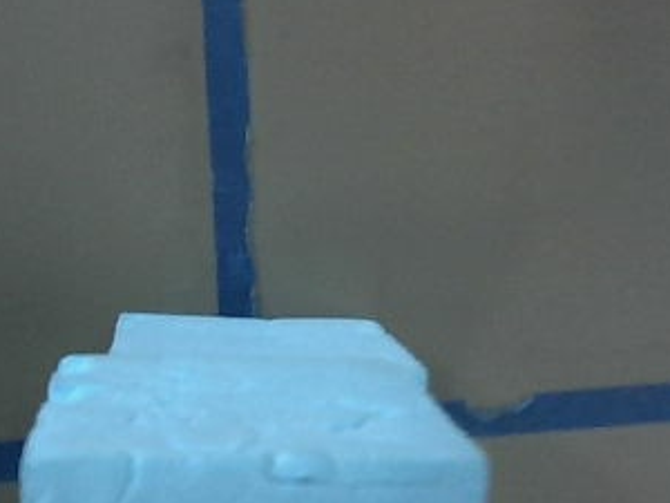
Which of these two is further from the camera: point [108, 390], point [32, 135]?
Point [32, 135]
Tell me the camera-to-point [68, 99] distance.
Approximately 23.4 centimetres
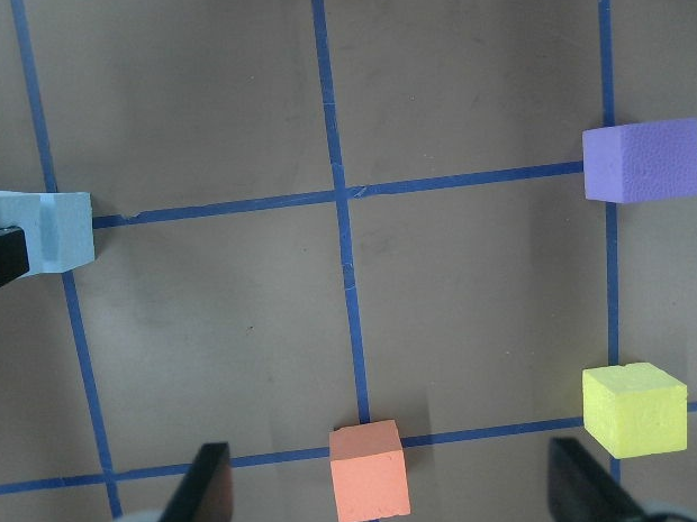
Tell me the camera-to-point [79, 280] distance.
Approximately 46.1 centimetres
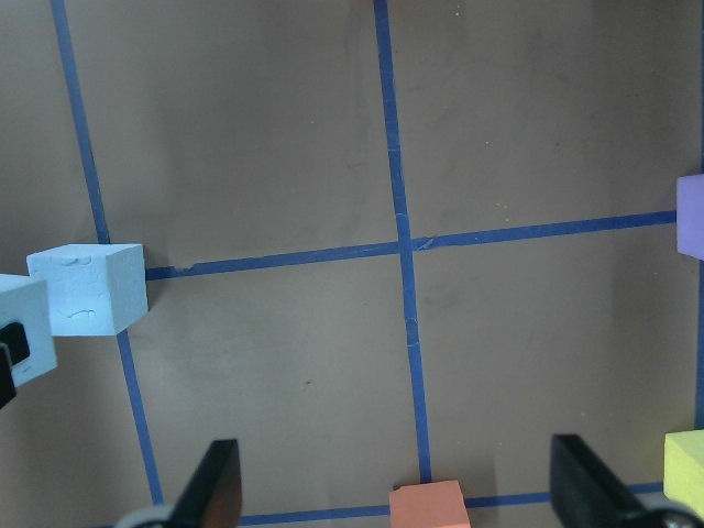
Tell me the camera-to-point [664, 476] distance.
Approximately 44.2 centimetres
